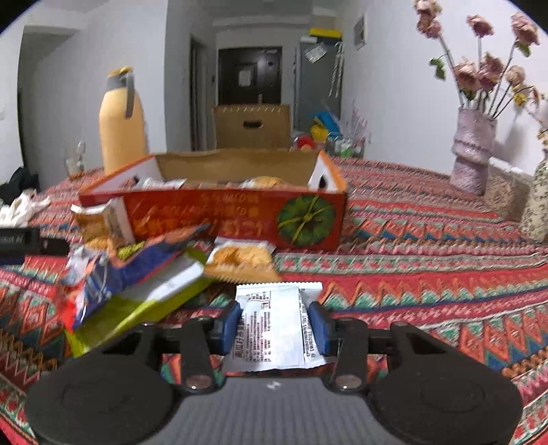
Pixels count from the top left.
Estimate the true distance between the point at (114, 71) and the point at (256, 99). Use a full sentence. The straight-line distance between the point at (114, 71) and the point at (256, 99) is 4.351 m.
From where this photo was taken, how far away is the point at (63, 182)? Use a full sentence. The point at (63, 182) sits 0.599 m from the camera.
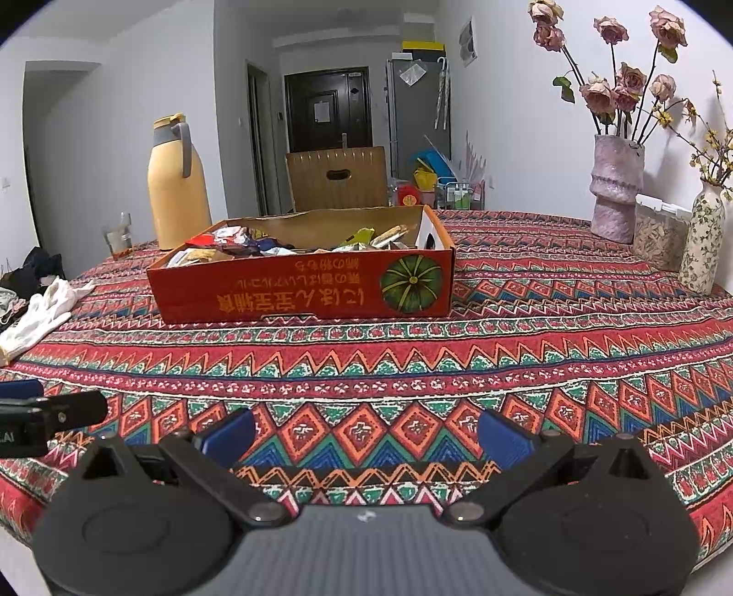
Estimate the true distance between the point at (456, 50) and the point at (214, 115). Use a full sentence. The straight-line distance between the point at (456, 50) and the point at (214, 115) is 2.054 m.
From where this photo was taken, how far away is the point at (456, 50)? Use a full sentence. The point at (456, 50) sits 1.976 m from the camera.
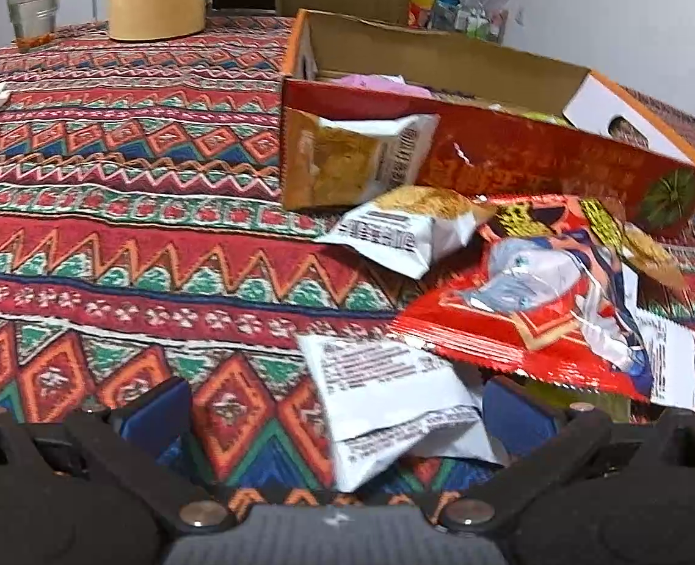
Estimate the true distance between the point at (557, 477) and the point at (461, 295). Use a full sentence. The straight-line distance between the point at (557, 477) and the point at (461, 295) is 0.110 m.
From where this photo was taken, how far away is the point at (451, 269)? Use a full sentence. The point at (451, 269) sits 0.233 m from the camera.
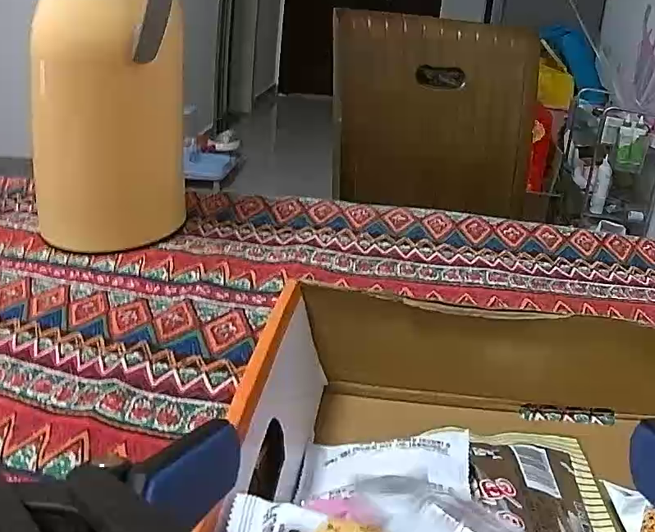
Estimate the true distance between the point at (466, 204) and the point at (419, 382). Use a full sentence. The straight-line distance between the point at (466, 204) and the point at (419, 382) is 0.834 m.
From where this photo was taken, how far away is the point at (322, 272)? Use a full sentence. The point at (322, 272) sits 0.476 m from the camera.
